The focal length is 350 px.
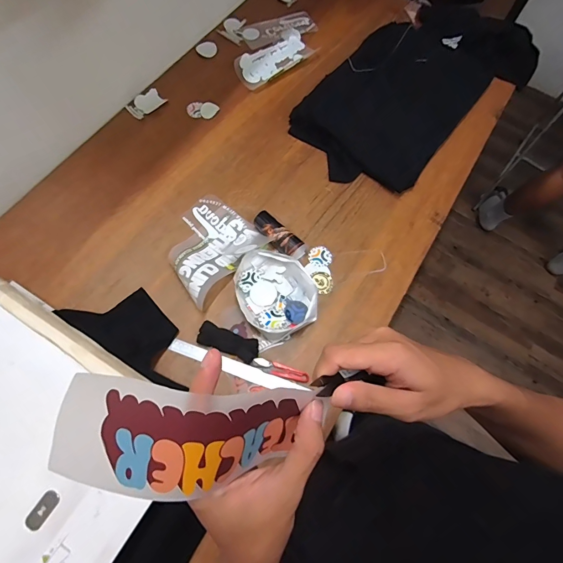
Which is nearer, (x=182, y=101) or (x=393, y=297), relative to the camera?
(x=393, y=297)

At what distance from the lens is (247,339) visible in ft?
2.469

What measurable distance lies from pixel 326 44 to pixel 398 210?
63.0cm

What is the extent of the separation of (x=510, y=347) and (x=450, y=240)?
1.902 ft

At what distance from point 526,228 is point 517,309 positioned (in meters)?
0.418

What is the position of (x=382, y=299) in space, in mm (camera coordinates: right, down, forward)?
(233, 41, 813)

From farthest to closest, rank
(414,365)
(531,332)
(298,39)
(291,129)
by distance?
(531,332), (298,39), (291,129), (414,365)

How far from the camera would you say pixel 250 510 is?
0.214 metres

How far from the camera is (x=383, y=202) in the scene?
91.7 centimetres

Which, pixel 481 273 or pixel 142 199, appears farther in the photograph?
pixel 481 273

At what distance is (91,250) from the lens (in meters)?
0.828

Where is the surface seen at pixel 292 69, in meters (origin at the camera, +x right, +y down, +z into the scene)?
(0.032, -0.639, 1.064)

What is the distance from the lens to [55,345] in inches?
22.21

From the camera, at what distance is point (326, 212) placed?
35.29 inches

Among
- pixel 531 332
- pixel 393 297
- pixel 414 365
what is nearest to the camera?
pixel 414 365

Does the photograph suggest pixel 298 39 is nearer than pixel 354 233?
No

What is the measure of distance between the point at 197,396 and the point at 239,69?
1114 millimetres

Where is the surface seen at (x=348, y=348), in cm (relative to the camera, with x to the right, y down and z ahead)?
(4.8, 4.8, 25.1)

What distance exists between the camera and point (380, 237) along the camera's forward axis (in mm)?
871

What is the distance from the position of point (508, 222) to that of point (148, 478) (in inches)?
80.84

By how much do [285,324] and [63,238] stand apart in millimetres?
585

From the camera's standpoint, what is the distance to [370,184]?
93.2 centimetres

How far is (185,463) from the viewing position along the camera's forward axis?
191 millimetres
